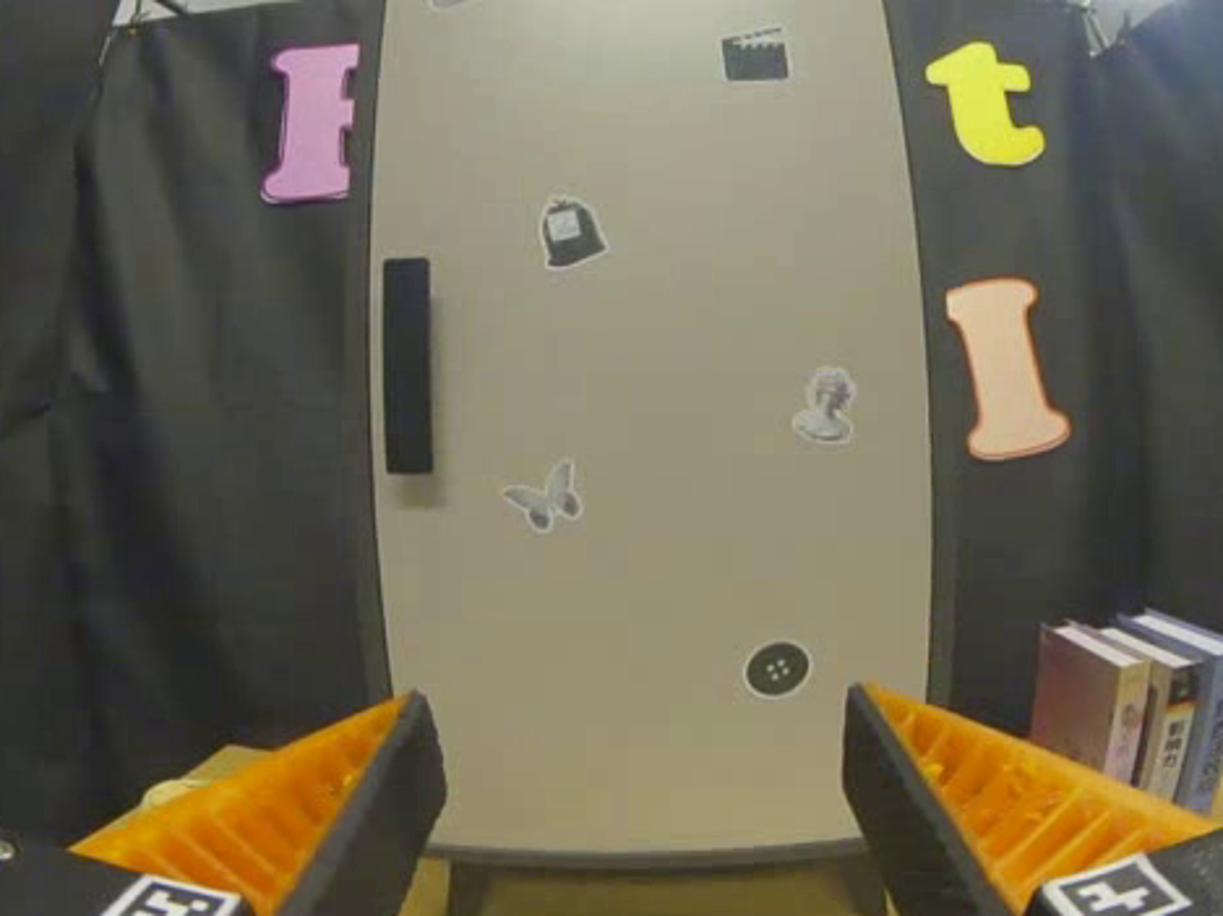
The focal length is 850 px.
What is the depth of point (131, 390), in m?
1.157
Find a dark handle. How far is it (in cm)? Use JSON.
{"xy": [408, 364], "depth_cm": 49.7}
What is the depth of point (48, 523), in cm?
110.6
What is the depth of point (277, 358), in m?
1.163
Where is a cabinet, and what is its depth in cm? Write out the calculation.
Position in the image: (655, 361)
Endpoints: (372, 379), (930, 354)
Size in the image = sqrt((930 - 372)**2 + (379 - 354)**2) = 559 px
Real size ~ 33.9 cm
Distance from the camera = focal length * real size / size in the image = 850 * 33.9 / 559 = 51.5 cm
